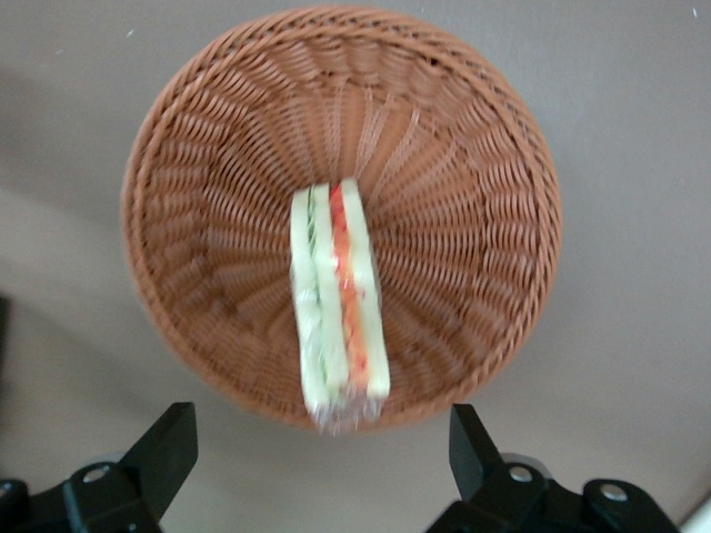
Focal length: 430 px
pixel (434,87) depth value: 27.6 cm.
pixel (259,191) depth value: 31.8 cm.
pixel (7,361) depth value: 40.4 cm.
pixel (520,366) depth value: 36.9 cm.
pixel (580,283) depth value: 34.1 cm.
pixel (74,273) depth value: 37.0 cm.
